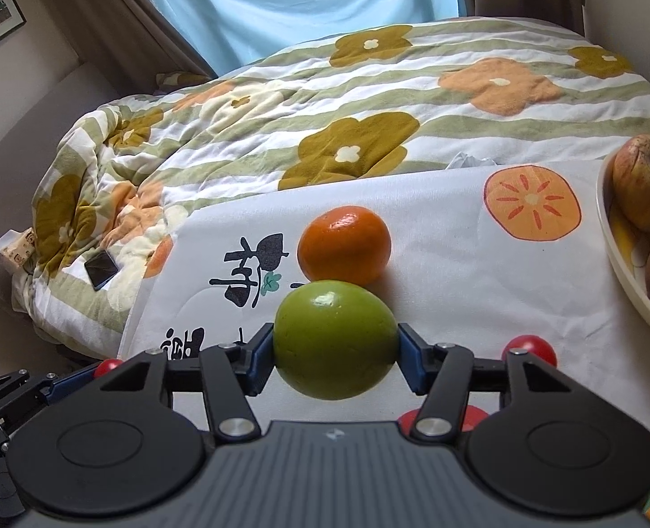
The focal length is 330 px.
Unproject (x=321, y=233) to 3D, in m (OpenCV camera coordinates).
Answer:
(-0.002, -0.020, 0.213)

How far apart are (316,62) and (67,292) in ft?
3.286

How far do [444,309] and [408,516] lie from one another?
0.183m

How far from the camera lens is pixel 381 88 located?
72.7 centimetres

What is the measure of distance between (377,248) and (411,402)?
0.320 feet

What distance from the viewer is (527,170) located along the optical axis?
9.74 inches

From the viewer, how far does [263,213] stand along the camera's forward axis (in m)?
0.314

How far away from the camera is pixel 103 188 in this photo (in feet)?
2.589

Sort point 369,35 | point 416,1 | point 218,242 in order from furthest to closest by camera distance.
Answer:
point 416,1 → point 369,35 → point 218,242

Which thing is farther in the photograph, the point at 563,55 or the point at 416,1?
the point at 416,1

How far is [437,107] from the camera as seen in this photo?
2.038ft

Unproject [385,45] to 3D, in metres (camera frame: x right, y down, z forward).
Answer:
(0.186, -0.677, 0.870)

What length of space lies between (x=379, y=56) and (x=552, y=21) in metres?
0.861

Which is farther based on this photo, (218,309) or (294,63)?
(294,63)

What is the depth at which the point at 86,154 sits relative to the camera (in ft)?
2.480

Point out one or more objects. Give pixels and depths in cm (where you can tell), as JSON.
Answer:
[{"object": "orange", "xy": [344, 243], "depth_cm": 20.8}, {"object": "green apple", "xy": [335, 338], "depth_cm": 11.5}, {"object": "small red tomato", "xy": [529, 349]}, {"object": "cream bowl", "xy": [621, 267]}]

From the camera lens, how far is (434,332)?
7.92 inches

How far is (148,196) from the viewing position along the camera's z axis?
81.5 cm
